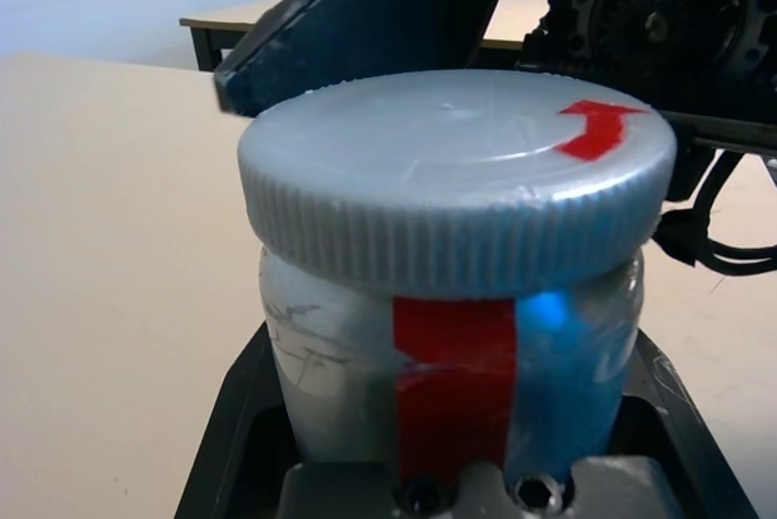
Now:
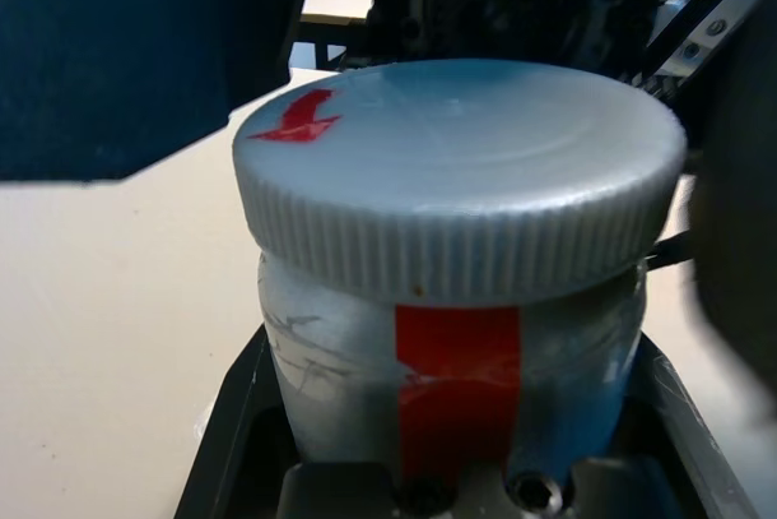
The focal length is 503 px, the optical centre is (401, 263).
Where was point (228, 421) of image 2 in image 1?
on the gripper
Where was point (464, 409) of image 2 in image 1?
moved
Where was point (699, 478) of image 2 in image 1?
on the gripper
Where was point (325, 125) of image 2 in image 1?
moved
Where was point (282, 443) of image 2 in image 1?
on the gripper
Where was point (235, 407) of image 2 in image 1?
on the gripper
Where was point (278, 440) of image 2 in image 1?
on the gripper
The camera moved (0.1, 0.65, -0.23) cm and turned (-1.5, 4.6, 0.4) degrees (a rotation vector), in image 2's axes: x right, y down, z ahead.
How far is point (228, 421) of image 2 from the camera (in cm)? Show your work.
In image 1: it moves with the camera, so can't triangulate
Estimated depth ≈ 8.1 cm
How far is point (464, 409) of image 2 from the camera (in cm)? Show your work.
In image 1: it moved, so can't triangulate
Estimated depth ≈ 6.4 cm
